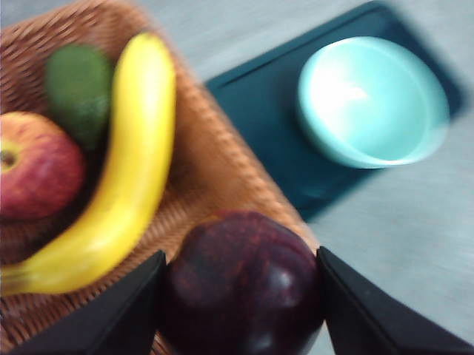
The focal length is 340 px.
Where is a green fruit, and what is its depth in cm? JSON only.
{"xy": [78, 89], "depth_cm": 24.4}
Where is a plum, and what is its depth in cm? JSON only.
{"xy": [241, 284], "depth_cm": 9.5}
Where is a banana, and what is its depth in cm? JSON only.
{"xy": [122, 170], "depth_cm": 23.8}
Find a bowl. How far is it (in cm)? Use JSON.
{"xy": [374, 100], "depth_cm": 33.9}
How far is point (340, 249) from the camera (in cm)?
30.2
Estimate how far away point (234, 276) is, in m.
0.096
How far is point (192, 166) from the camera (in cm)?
28.7
